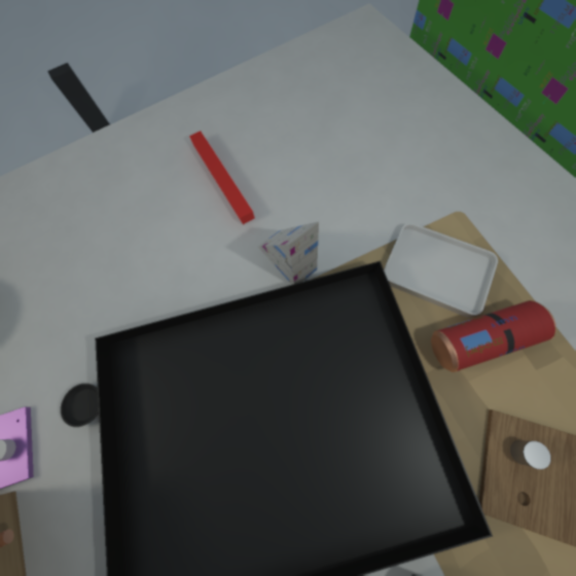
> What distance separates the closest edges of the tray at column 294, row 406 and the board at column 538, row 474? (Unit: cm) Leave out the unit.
0.7
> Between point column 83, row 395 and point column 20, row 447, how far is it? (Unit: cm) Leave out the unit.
9.2
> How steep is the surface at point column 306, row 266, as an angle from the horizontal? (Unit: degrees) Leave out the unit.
90
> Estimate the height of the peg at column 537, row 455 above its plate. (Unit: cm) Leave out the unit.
2.8
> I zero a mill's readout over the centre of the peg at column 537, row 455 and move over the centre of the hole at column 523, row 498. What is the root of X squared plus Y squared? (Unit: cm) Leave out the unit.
4.7
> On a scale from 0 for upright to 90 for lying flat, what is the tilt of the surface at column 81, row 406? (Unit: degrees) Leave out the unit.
90
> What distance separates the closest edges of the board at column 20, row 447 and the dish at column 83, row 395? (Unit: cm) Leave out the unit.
4.6
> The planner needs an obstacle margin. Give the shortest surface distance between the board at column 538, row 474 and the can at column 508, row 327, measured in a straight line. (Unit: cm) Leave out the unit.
5.6
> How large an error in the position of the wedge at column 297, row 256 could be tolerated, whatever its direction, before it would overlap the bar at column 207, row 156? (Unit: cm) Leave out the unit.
4.2
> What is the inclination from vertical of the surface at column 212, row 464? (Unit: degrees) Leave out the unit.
90
